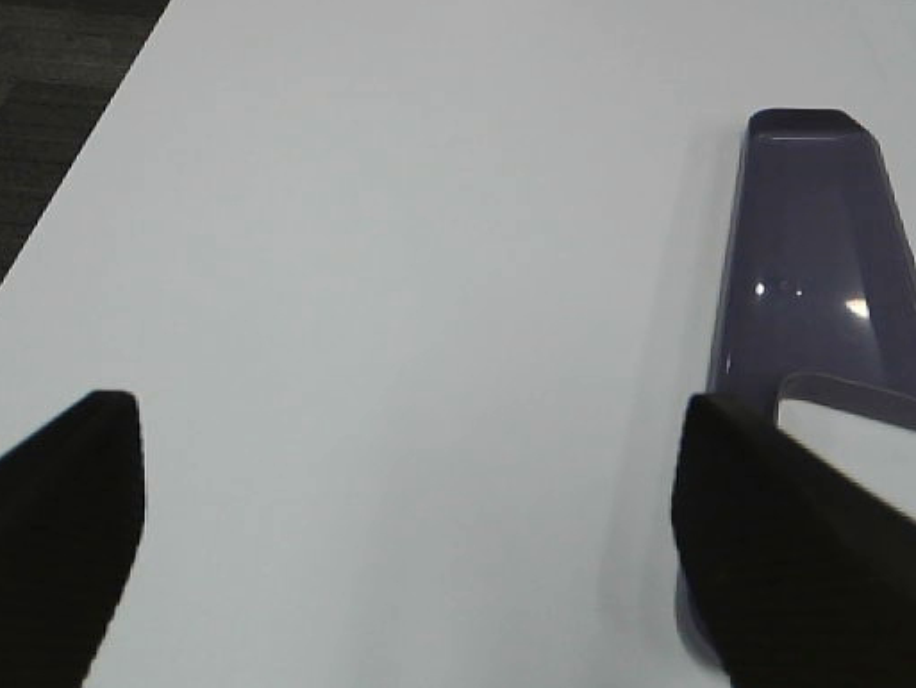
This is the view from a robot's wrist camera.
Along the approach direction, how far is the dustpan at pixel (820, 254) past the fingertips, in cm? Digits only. 31.6
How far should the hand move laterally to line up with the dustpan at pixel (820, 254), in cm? right by 21.4
